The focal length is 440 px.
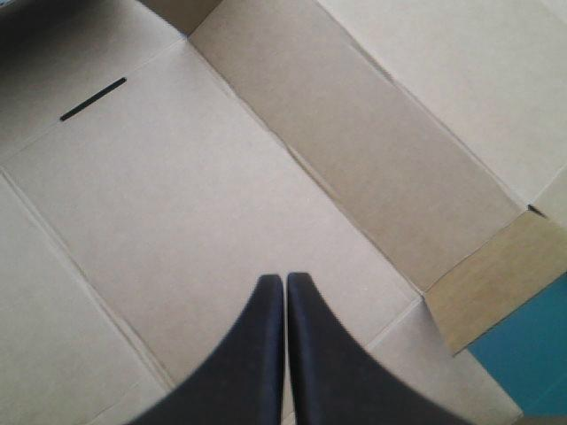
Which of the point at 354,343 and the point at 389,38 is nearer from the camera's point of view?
the point at 354,343

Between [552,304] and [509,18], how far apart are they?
0.24 meters

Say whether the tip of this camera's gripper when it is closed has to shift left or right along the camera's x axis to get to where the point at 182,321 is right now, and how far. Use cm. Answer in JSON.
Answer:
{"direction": "left", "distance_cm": 7.1}

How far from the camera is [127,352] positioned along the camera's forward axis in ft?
1.01

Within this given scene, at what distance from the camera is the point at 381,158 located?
0.35m

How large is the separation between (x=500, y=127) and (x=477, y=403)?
0.21 metres

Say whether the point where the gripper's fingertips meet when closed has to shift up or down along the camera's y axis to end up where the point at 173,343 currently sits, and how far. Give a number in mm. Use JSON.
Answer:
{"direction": "down", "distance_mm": 76}

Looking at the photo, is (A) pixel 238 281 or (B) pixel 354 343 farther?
(A) pixel 238 281

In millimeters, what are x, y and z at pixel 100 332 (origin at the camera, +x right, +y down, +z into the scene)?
(-126, 100, 311)

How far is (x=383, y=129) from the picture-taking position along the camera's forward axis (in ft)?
1.15

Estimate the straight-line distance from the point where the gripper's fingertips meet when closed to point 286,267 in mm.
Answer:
210

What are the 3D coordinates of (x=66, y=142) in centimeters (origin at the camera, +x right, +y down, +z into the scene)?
(-16.7, -3.8, 34.6)

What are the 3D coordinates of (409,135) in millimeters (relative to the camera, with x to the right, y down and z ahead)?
(103, -44, 350)

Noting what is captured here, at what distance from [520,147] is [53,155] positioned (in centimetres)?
36.7

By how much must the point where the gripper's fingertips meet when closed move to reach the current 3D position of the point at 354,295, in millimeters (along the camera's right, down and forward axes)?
(54, 46, 205)

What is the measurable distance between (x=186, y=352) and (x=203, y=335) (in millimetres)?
16

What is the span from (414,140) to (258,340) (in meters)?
0.30

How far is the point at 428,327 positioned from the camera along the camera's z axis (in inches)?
12.68

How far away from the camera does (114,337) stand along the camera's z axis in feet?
1.02

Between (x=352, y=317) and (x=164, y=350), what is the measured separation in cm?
13.6

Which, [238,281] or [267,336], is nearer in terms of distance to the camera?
[267,336]

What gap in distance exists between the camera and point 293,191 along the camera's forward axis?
344 millimetres

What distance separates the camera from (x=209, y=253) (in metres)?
0.33

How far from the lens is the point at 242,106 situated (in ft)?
1.18

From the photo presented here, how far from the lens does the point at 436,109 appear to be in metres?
0.36
